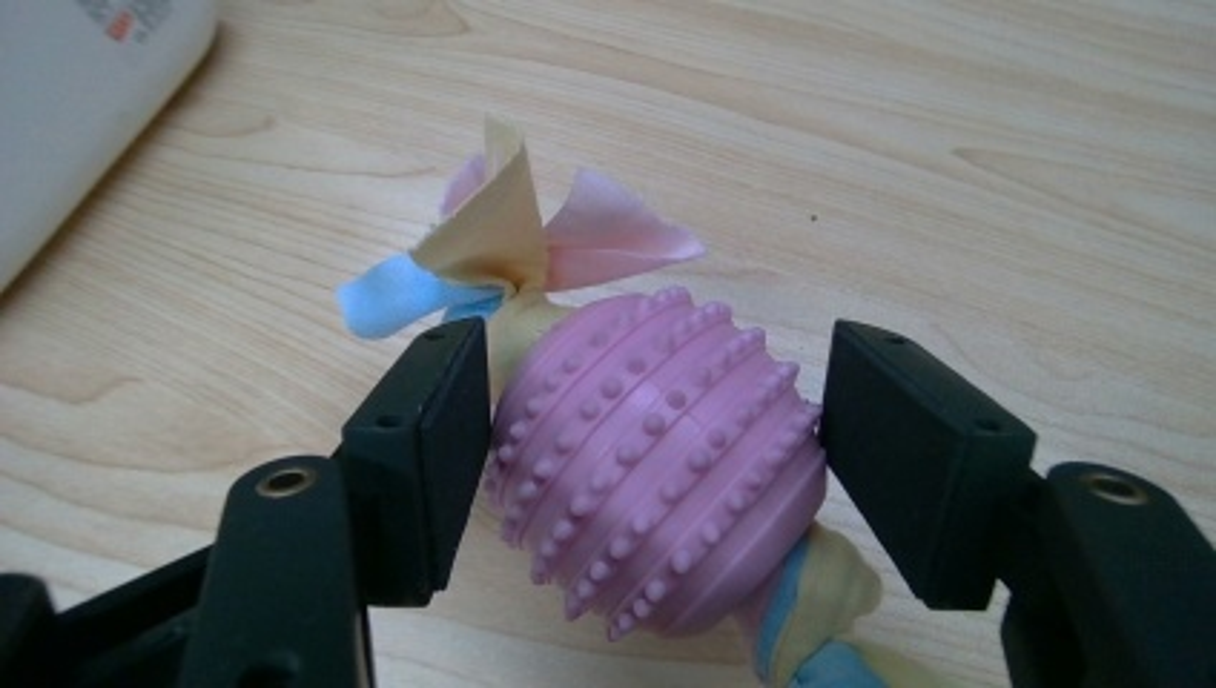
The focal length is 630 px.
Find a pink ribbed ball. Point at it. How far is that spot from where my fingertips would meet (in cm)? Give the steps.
Where the fingertips would meet: at (656, 380), depth ≈ 11.2 cm
Pink ribbed ball: at (655, 471), depth ≈ 7.9 cm
Forward = object depth - fingertip depth = 7.9 - 11.2 = -3.3 cm
Right of the fingertips ≈ -0.3 cm
Down from the fingertips ≈ 1.0 cm
Total distance = √(forward² + right² + down²) = √((-3.3)² + (-0.3)² + 1.0²) = 3.5 cm
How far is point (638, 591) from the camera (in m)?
0.080
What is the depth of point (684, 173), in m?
0.196
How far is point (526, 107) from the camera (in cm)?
21.1
